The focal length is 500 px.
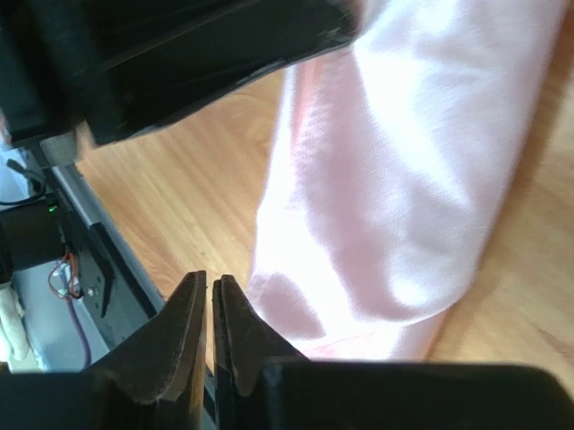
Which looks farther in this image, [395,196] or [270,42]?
[395,196]

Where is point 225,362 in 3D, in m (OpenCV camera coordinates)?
(-0.010, 0.025, 0.082)

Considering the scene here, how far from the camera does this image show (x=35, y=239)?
1.440ft

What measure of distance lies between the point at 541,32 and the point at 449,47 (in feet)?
0.074

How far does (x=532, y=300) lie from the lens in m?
0.155

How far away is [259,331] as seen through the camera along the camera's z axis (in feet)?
0.320

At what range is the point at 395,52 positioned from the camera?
0.528ft

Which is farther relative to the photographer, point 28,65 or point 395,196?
point 395,196

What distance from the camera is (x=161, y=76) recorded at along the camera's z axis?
141 mm

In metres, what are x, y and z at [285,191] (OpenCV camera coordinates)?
(-0.001, -0.009, 0.195)

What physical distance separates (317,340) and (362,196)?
6.7 cm

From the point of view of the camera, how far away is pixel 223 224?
267 mm

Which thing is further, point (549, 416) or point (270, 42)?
point (270, 42)

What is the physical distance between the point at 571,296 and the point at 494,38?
0.072 meters

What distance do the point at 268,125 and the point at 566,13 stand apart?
11.7cm

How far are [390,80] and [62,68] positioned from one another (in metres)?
0.100

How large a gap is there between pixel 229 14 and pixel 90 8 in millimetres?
38

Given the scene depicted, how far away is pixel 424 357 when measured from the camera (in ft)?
0.621

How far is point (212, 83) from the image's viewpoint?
0.485 feet

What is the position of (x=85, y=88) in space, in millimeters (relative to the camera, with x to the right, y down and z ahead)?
(-52, -33, 122)

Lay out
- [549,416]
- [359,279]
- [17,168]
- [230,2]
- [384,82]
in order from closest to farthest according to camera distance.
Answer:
1. [549,416]
2. [230,2]
3. [384,82]
4. [359,279]
5. [17,168]

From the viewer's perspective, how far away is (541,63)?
5.31 inches

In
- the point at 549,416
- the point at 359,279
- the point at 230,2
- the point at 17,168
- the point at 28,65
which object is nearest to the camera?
the point at 549,416
